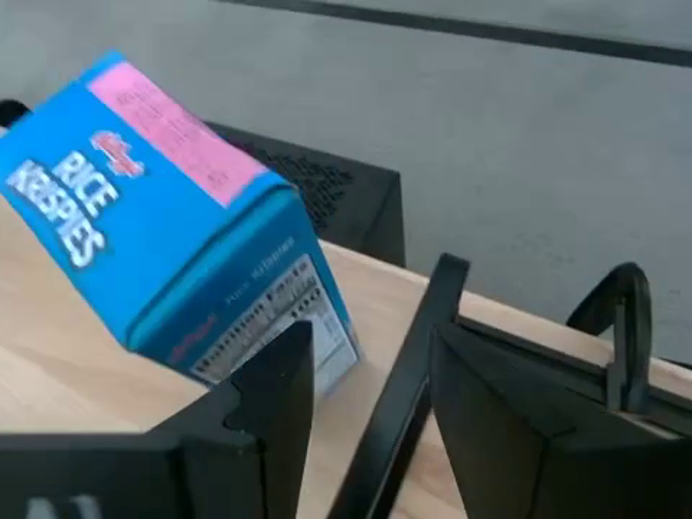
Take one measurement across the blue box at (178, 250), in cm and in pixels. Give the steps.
Physical span ≈ 4.5 cm
Edges: (98, 314), (277, 173)
Apparent span = √((277 - 98)² + (314 - 173)²) = 228 px
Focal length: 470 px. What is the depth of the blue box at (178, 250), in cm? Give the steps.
Depth = focal length × physical span / apparent span = 470 × 4.5 / 228 = 9.3 cm
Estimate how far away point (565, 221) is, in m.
1.250
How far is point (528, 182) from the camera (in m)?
1.322
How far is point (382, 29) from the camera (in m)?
1.704
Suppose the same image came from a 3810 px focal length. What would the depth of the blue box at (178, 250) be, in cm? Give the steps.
Depth = focal length × physical span / apparent span = 3810 × 4.5 / 228 = 75.2 cm
